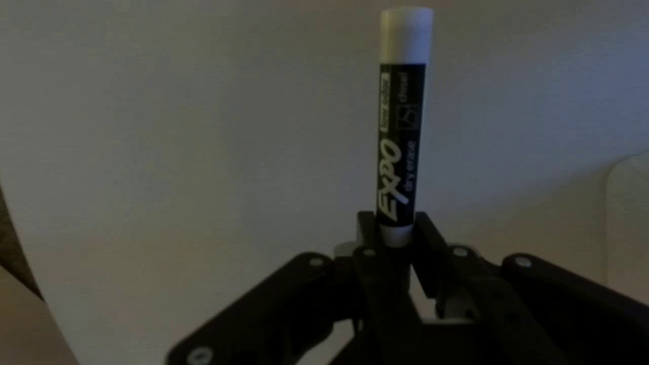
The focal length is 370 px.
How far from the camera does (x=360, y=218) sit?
0.518 feet

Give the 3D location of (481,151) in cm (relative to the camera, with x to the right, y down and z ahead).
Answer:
(9.2, -2.0, 22.0)

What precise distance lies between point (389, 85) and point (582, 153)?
5.95 inches

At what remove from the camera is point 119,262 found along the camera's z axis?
0.968ft

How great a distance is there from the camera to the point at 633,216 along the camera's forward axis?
0.739 feet

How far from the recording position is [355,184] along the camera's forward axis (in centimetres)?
23.9

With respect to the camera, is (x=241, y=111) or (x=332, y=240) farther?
(x=332, y=240)

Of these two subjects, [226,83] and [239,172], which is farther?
[239,172]

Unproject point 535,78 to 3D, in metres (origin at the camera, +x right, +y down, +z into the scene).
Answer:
(0.111, -0.056, 0.197)

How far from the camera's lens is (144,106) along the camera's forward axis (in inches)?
9.02

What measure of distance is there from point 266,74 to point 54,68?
130 millimetres

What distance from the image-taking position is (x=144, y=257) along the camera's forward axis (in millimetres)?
290

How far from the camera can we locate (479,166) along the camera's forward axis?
0.735 ft

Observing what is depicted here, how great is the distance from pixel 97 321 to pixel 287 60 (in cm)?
29.4

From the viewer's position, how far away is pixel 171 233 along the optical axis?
0.275m

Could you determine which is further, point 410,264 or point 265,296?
point 410,264

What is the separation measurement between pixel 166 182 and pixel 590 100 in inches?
10.27

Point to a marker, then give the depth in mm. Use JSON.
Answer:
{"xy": [402, 141], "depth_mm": 136}
